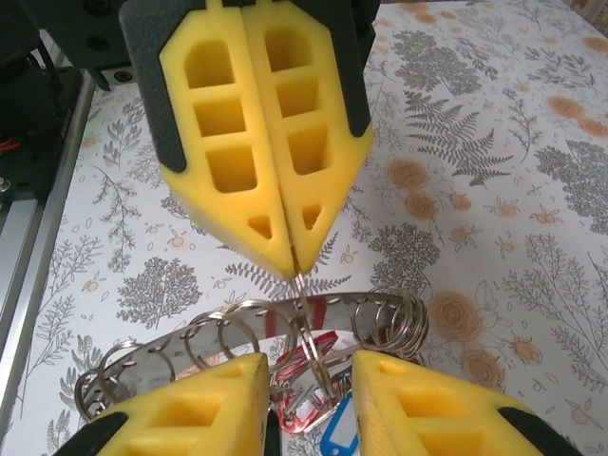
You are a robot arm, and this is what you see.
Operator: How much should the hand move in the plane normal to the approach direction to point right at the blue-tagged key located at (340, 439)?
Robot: Right by 0.8 in, then down by 5.6 in
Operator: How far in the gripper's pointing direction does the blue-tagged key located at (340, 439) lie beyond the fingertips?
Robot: About 3.2 in
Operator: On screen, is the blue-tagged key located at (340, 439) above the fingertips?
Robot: No
